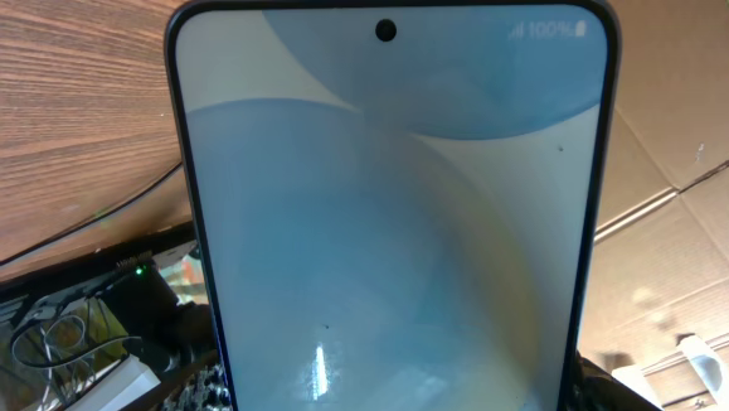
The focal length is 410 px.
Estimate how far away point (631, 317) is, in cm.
83.8
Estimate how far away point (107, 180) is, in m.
0.33
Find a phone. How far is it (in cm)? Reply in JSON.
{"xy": [393, 124], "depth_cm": 7.1}
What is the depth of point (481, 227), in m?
0.08
